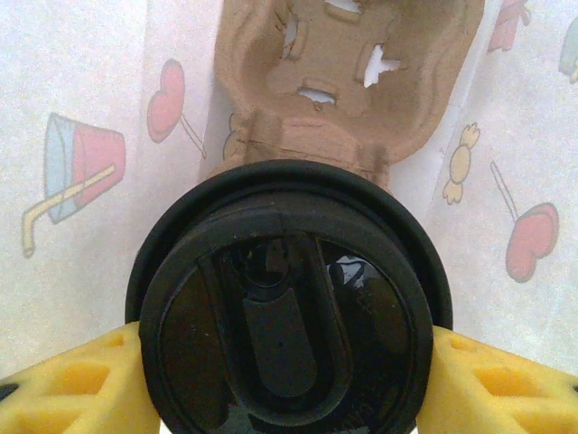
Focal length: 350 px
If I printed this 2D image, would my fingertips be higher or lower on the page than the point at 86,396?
Higher
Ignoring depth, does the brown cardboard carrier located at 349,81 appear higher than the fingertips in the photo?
Yes
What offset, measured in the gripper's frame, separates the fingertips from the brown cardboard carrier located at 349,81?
Right 3.0 cm / up 5.3 cm / forward 13.4 cm
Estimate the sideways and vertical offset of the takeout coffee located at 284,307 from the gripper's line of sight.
Left 0.2 cm / up 1.9 cm
